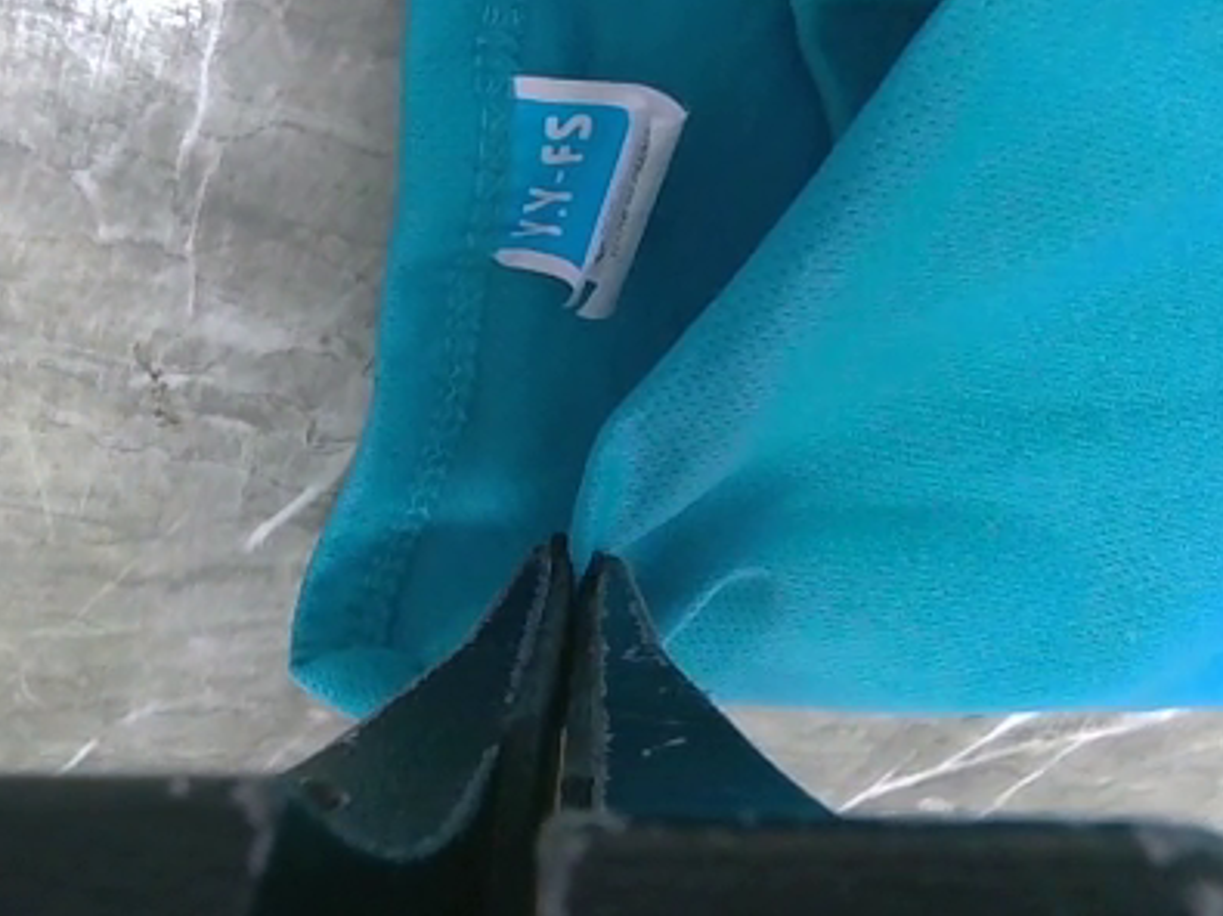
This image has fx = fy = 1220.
Taking the small white label as reference, the teal cloth at (x=1113, y=326) appears on the right side in the photo.
The answer for where the small white label is vertically in the image relative to the teal cloth at (x=1113, y=326) is up.
